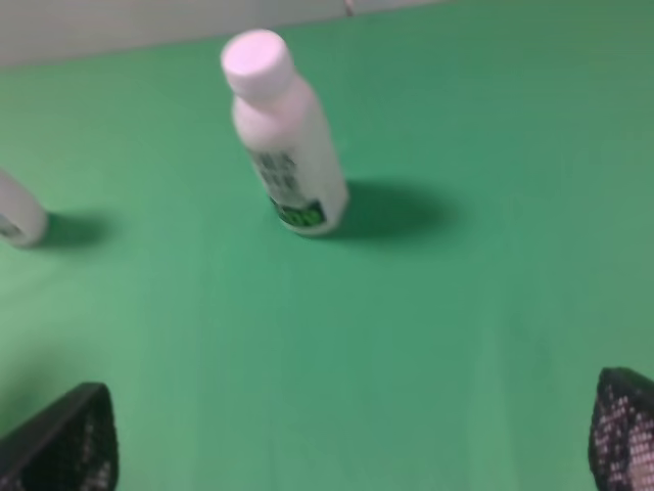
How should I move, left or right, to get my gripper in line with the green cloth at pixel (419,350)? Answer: Right.
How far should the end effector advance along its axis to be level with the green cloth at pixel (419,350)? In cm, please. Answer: 24.9 cm.
